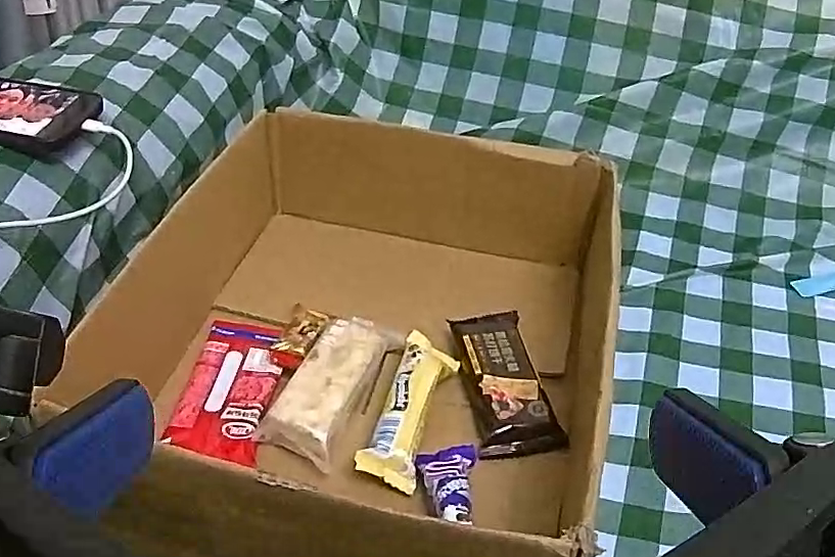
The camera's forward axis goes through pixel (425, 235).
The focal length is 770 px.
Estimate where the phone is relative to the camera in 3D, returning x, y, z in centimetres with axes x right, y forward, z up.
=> (-28.8, 49.7, 7.0)
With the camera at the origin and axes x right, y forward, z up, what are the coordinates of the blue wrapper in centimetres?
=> (38.7, 60.9, -6.4)
